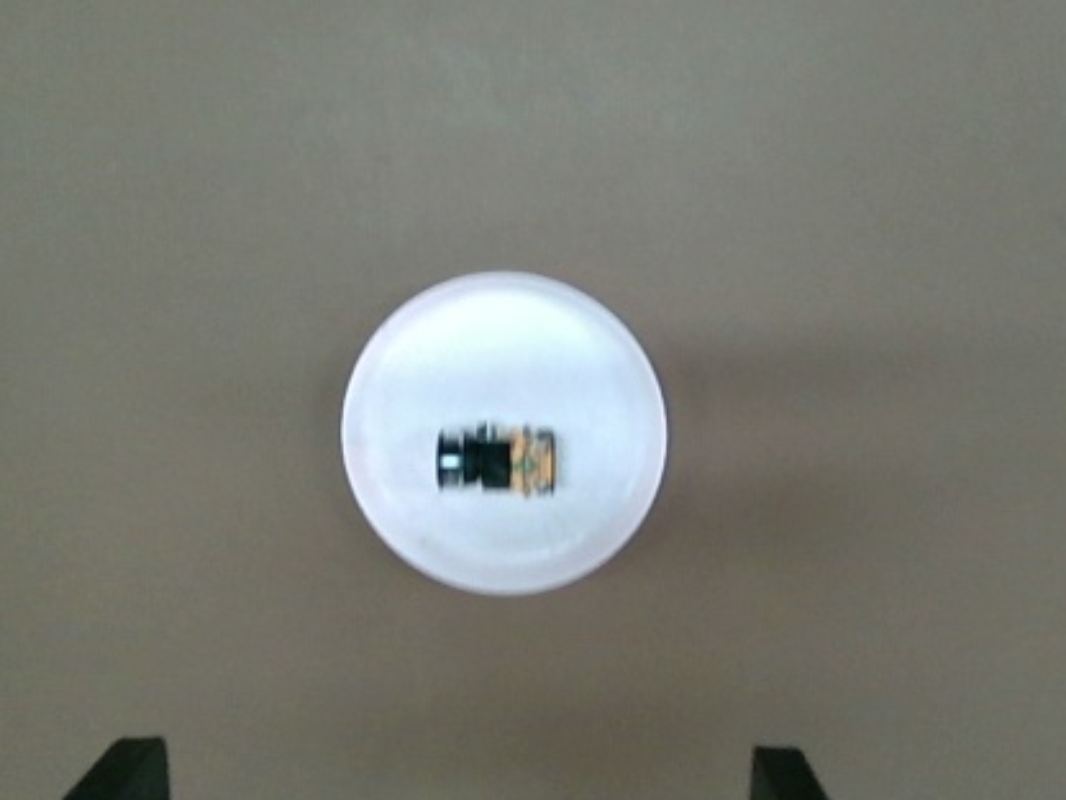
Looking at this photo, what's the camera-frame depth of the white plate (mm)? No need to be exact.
566 millimetres
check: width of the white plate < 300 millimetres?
yes
